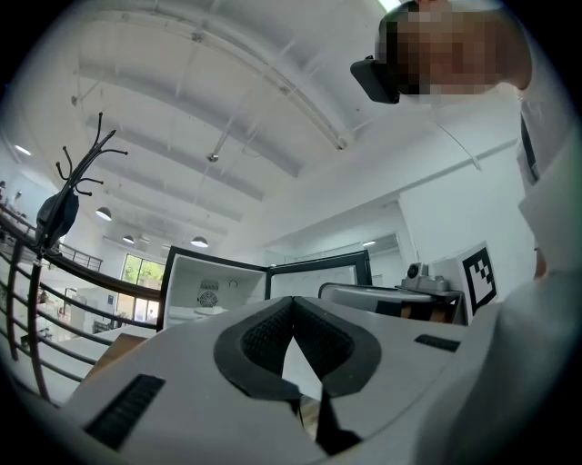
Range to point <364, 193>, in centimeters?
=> ~276.1 cm
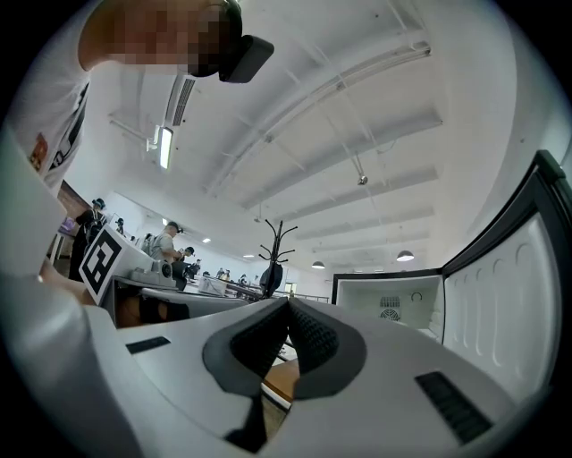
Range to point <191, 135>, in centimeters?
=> ~286.3 cm
